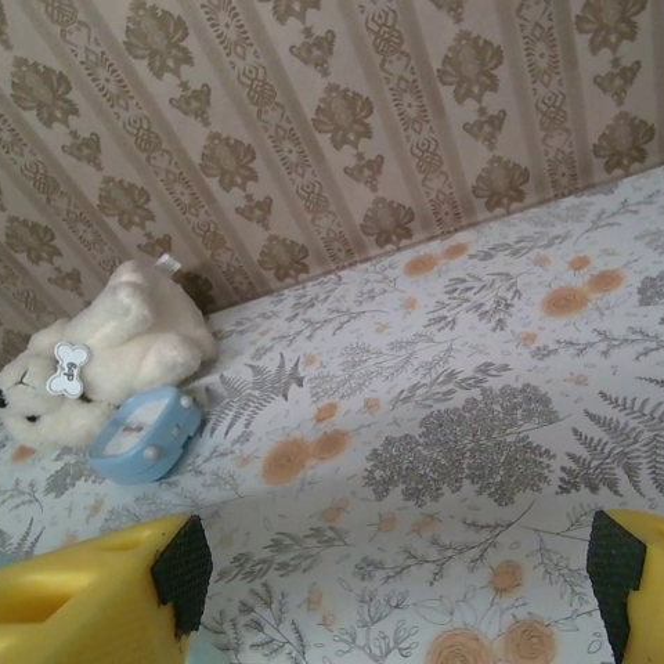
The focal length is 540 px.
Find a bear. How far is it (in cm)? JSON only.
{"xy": [105, 353], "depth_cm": 53.9}
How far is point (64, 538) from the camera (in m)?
0.488
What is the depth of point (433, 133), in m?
0.593
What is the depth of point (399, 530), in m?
0.376
